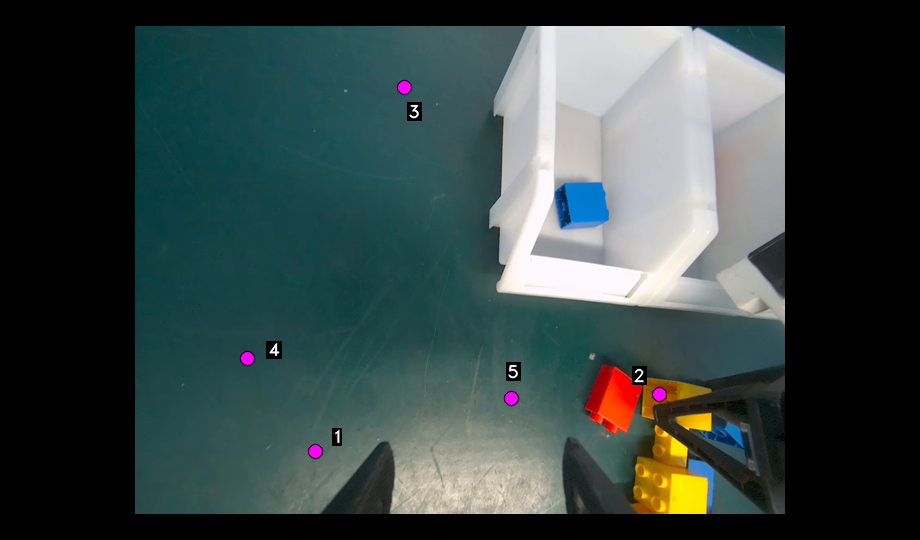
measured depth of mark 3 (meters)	0.217
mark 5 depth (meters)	0.198
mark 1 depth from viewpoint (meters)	0.166
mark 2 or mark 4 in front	mark 4
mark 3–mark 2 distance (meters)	0.307
